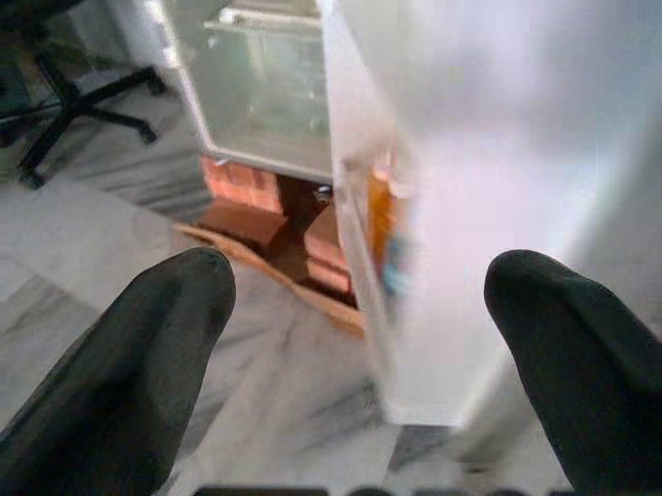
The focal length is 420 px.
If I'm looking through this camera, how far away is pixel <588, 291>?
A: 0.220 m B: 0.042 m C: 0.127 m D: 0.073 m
D: 0.073 m
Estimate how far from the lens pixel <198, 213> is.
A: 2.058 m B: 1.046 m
B: 1.046 m
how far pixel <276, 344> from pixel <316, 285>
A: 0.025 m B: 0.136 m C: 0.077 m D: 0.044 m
B: 0.136 m
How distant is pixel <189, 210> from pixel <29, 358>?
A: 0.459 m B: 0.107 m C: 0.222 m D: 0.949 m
A: 0.459 m
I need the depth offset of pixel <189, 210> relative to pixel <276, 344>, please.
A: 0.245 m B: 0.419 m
A: 0.245 m
